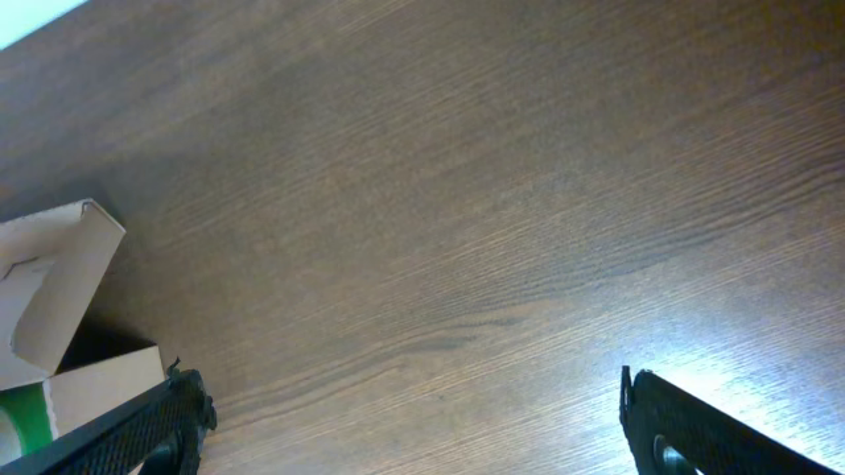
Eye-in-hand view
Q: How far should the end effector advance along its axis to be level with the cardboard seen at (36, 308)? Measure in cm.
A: 16.4 cm.
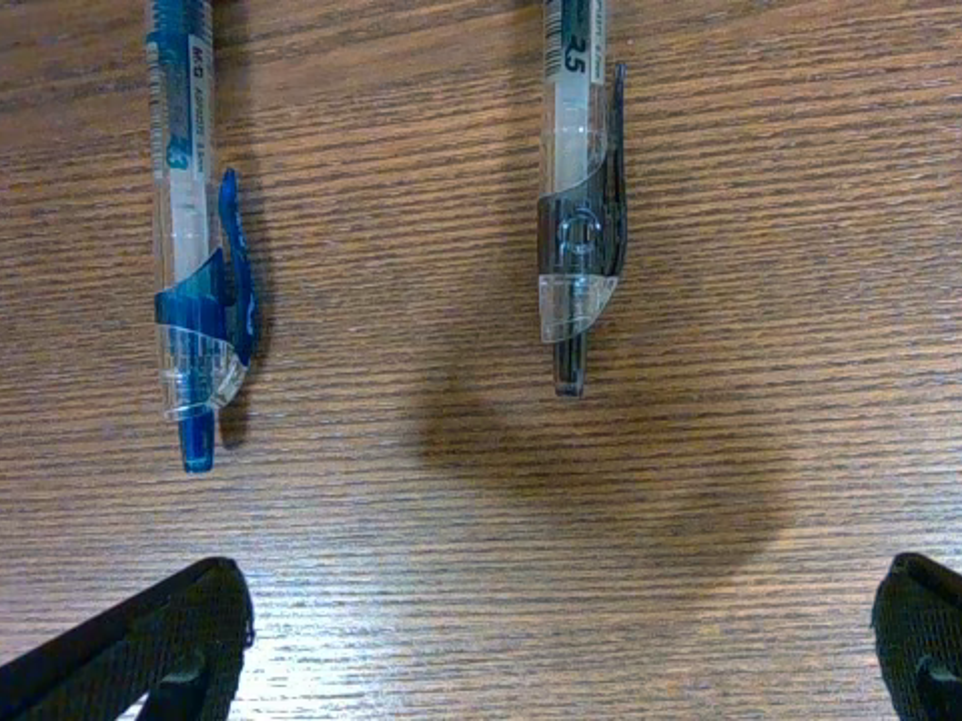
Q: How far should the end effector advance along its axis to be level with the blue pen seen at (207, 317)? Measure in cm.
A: 3.7 cm.
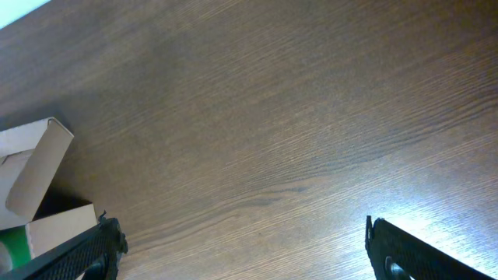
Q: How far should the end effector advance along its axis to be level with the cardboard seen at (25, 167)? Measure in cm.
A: 17.7 cm.
